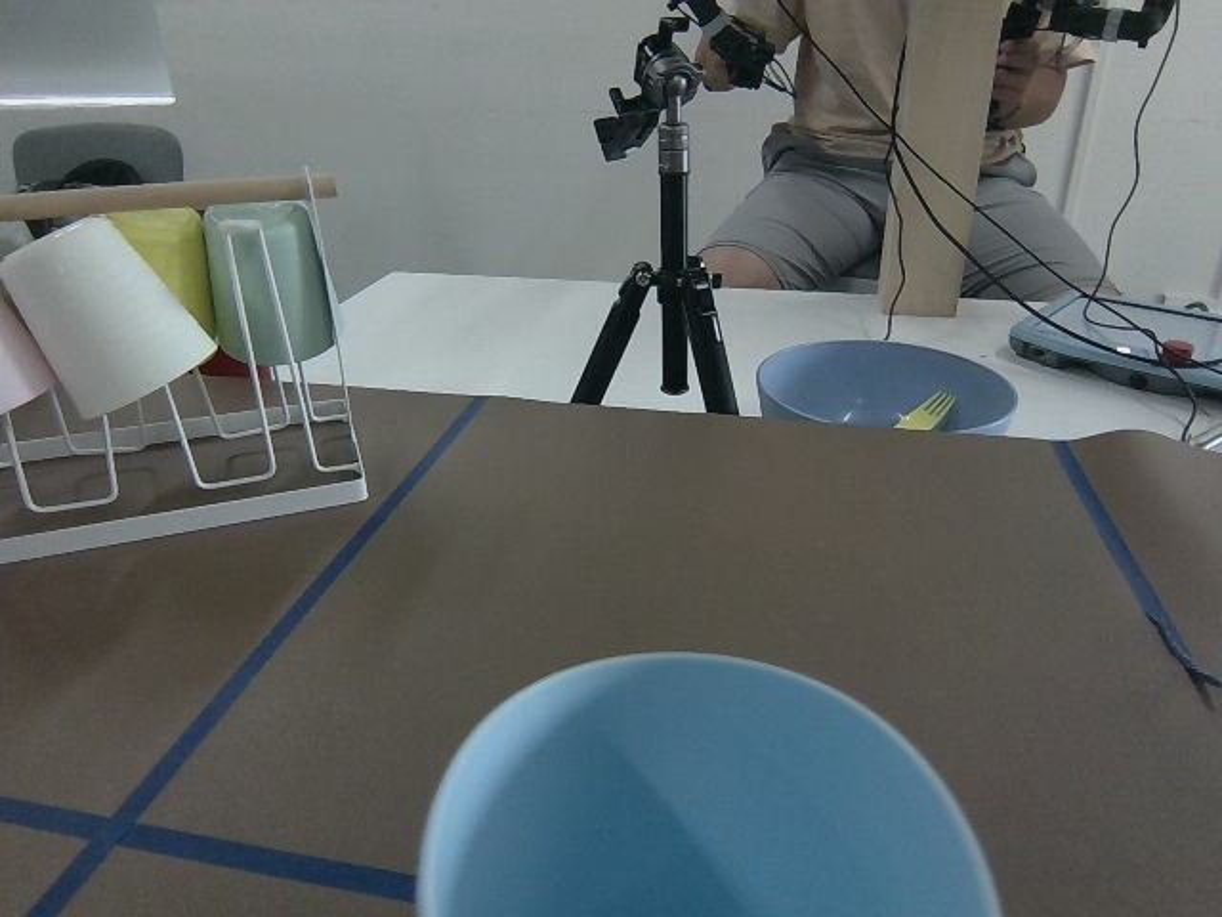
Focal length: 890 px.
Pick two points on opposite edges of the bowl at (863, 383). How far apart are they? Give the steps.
True span ≈ 19.6 cm
Edges: (756, 375), (1014, 392)
Span in pixels = √((1014 - 756)² + (392 - 375)²) = 259 px
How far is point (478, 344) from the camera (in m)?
1.065
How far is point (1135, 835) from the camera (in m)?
0.308
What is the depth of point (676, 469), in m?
0.554
